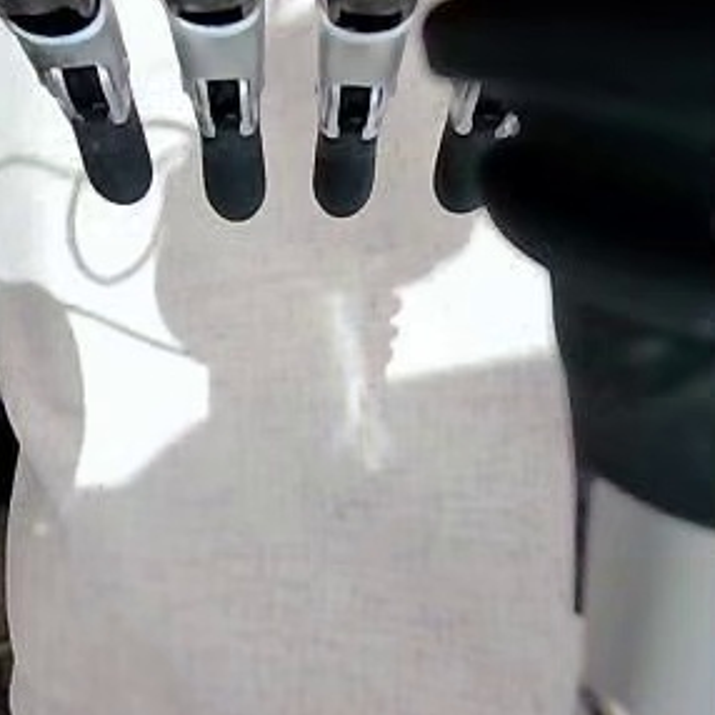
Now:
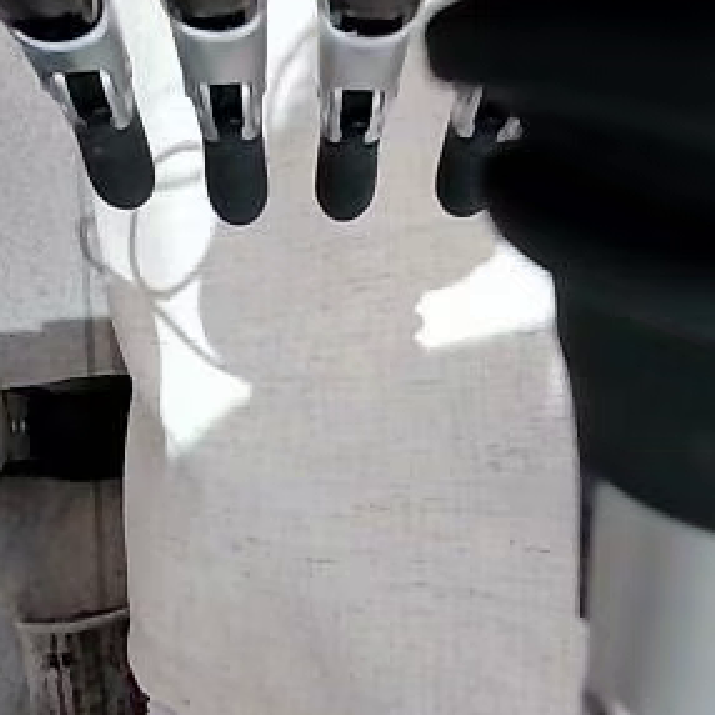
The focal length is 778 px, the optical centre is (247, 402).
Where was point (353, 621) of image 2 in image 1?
[208, 667]
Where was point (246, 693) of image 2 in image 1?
out of view
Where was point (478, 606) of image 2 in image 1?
[321, 653]
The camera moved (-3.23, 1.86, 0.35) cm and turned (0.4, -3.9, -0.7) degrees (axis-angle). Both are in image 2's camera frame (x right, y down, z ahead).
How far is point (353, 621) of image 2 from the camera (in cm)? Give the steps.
Same point in image 1: (208, 667)
Lens distortion: small
With the camera's turn undone = (208, 667) rotated by (-0.4, 3.9, 0.7) degrees = (258, 673)
Shift in x = 258 - 353 = -95 px
Pixels from centre = 258 - 247 = 11 px
Depth = (focal length * move right - pixels from centre * move ahead) / shift = (778 * (-3.23) - 11 * 0.35) / (-95) = (-2512.94 - 3.85) / (-95) = -2516.79 / (-95) = 26.5 cm
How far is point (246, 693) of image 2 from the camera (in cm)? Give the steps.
Same point in image 1: out of view, so can't triangulate
Estimated depth ≈ 29.1 cm
